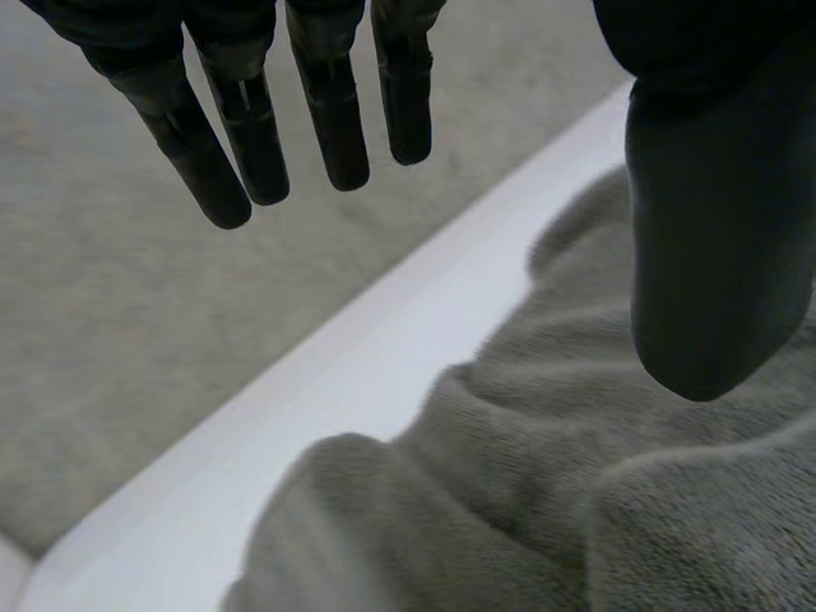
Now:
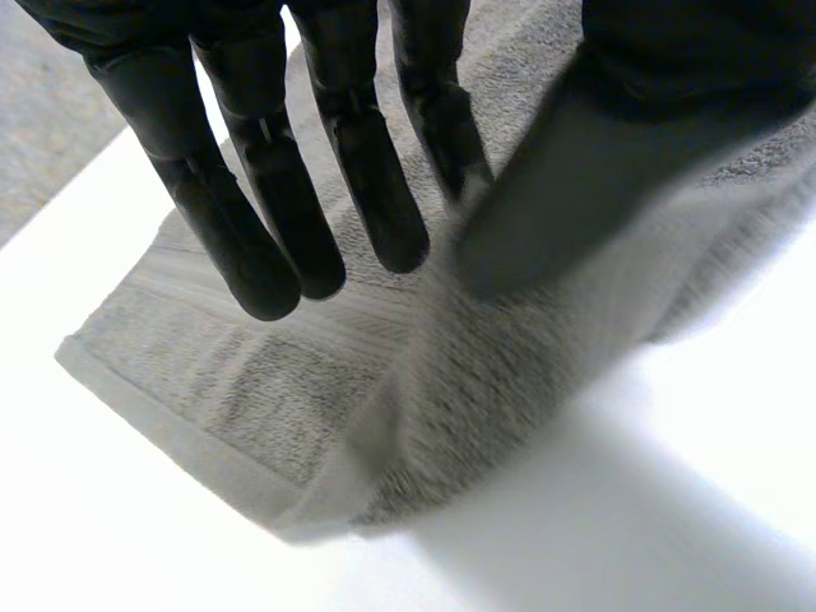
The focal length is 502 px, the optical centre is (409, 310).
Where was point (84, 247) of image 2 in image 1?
[210, 496]
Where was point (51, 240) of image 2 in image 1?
[184, 476]
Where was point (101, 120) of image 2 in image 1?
[253, 358]
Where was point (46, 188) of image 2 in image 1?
[193, 416]
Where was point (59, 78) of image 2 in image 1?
[228, 325]
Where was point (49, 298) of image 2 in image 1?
[164, 552]
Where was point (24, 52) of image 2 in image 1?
[207, 306]
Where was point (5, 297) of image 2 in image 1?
[129, 534]
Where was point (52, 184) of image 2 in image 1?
[199, 413]
